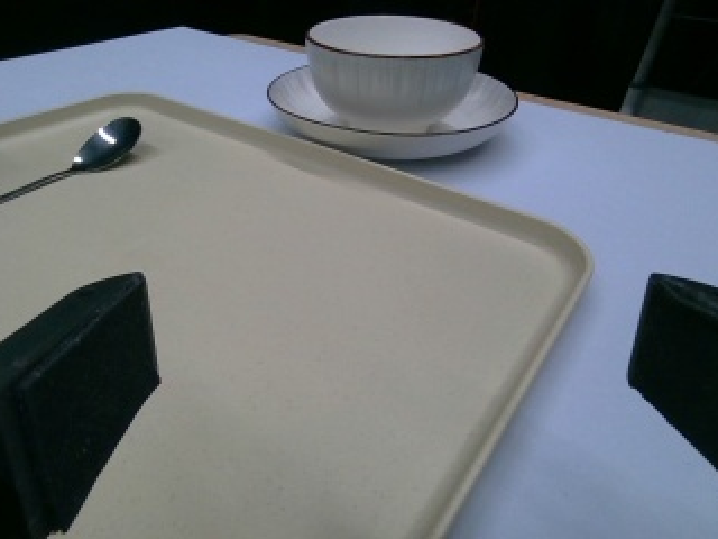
- Where in the image can you see the bowl? If something is missing from the image, reply 'NOT_FOUND'.
- x=393, y=68
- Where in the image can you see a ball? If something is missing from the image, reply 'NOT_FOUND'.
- NOT_FOUND
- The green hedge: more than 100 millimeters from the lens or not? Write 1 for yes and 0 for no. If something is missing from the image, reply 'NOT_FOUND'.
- NOT_FOUND
- Is there a spoon in this image? Write 1 for yes and 0 for no.
- 1
